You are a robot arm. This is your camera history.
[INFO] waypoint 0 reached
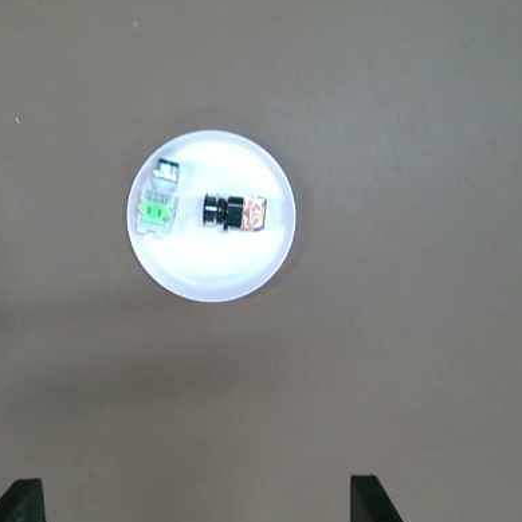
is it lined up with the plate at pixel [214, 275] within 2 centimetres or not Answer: Nope.
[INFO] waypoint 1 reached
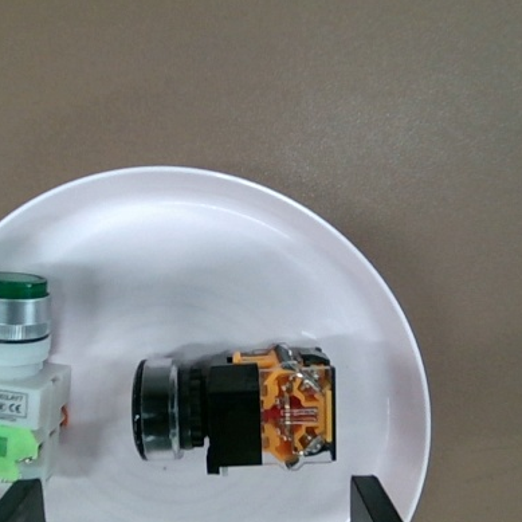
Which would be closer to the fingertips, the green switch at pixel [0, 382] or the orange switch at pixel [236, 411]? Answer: The orange switch.
